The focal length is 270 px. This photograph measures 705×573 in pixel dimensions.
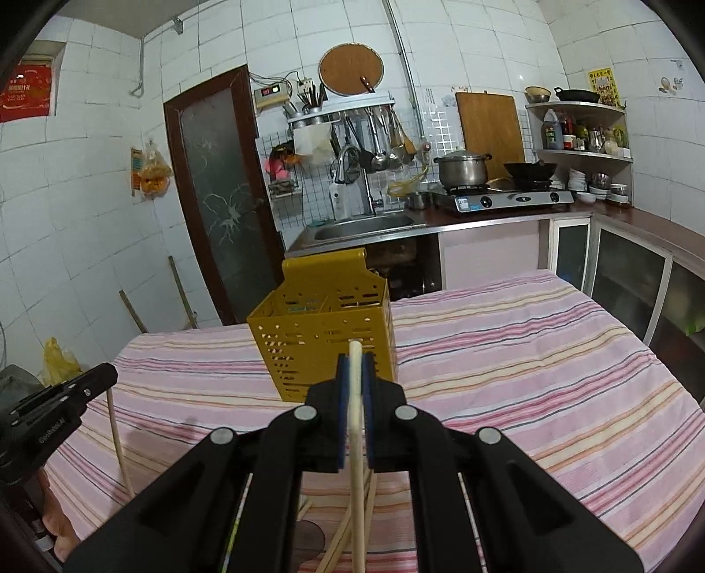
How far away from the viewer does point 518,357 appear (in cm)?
30.4

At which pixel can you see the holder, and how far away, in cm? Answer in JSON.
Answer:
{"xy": [324, 340], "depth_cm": 27.5}

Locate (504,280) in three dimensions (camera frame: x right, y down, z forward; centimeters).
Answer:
(29.8, -1.6, 47.9)

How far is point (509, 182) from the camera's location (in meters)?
1.279

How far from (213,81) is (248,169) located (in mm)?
711

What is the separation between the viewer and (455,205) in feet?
3.450

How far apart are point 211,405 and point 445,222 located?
1011 mm

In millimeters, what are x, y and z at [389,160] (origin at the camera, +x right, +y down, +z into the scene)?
(191, -688, 1336)

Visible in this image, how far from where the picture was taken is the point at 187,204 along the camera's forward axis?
151.7 cm

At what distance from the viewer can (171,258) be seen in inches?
64.56

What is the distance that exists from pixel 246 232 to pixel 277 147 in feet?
1.927

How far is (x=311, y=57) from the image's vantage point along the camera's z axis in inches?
45.19

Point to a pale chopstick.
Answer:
(358, 463)

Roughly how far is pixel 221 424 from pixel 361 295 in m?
0.255

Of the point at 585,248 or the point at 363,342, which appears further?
the point at 585,248

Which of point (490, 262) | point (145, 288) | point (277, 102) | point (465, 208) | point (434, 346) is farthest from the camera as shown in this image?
point (145, 288)

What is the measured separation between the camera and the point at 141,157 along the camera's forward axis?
4.164 feet

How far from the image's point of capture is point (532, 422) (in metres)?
0.212

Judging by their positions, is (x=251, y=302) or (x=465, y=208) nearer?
(x=465, y=208)
